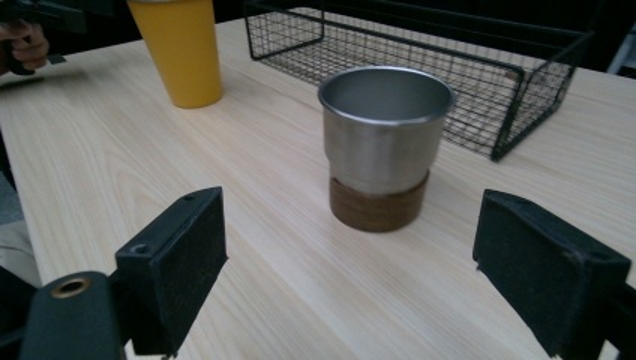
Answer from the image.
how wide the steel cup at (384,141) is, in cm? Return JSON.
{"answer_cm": 6.5}
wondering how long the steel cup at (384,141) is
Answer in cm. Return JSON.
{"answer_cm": 11.0}
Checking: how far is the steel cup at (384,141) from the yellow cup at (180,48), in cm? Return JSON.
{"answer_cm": 25.2}
